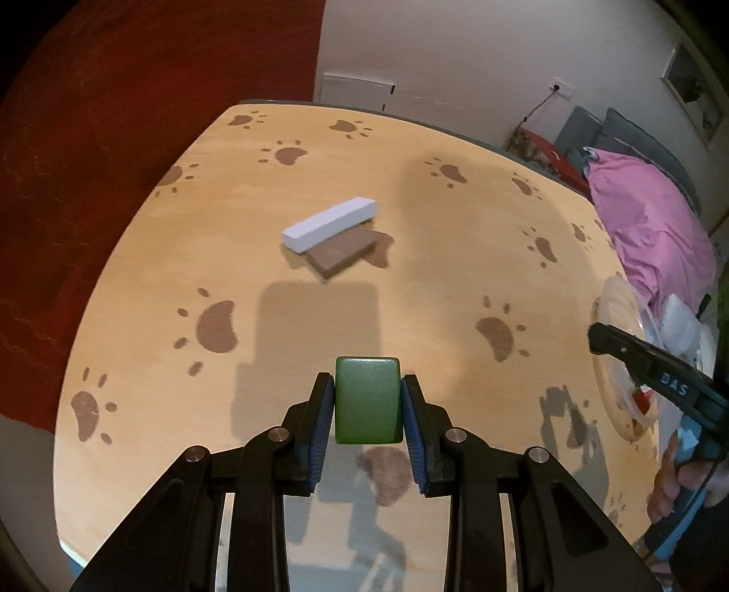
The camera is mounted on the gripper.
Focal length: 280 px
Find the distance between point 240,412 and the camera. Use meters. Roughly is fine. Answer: 0.18 meters.
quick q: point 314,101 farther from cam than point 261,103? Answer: Yes.
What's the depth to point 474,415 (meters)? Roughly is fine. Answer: 0.21 meters.
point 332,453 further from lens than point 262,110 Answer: No.
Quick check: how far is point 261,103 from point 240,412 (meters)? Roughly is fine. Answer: 0.49 meters.
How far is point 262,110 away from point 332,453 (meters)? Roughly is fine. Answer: 0.49 meters.
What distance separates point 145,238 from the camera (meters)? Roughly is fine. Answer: 0.22 meters.
